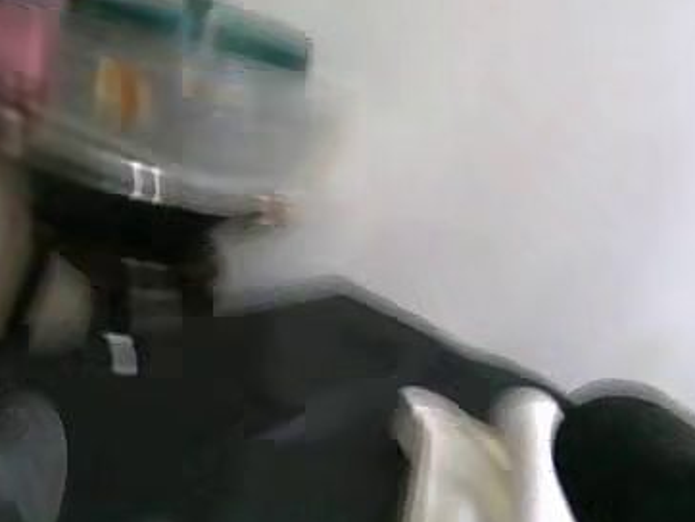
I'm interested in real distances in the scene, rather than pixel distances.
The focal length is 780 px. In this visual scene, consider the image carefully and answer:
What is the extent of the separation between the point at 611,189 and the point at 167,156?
493 mm

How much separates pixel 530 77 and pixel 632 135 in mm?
126

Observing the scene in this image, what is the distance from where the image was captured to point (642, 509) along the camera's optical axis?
86 millimetres

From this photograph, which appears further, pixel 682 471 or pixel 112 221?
pixel 112 221

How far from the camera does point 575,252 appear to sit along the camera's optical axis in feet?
3.019

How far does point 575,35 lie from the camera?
899 mm

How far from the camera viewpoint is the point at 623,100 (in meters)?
0.891

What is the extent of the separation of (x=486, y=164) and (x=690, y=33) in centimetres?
24.2

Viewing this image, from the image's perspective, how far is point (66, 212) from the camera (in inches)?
35.75

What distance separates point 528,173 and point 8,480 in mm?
894

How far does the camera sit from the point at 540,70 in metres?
0.913

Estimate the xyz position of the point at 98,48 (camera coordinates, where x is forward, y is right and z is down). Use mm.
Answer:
(871, -286, -245)

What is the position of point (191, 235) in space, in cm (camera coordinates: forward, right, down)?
(95.4, -19.5, -3.2)

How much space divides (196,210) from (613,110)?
478mm

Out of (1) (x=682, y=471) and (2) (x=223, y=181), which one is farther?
(2) (x=223, y=181)

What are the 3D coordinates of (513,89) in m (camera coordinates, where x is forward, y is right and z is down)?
(0.925, 0.187, -0.196)

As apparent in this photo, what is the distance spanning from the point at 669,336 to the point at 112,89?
679mm

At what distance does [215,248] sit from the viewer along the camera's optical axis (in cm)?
100.3

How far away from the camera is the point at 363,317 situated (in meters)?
0.831

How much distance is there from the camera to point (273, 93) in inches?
36.56
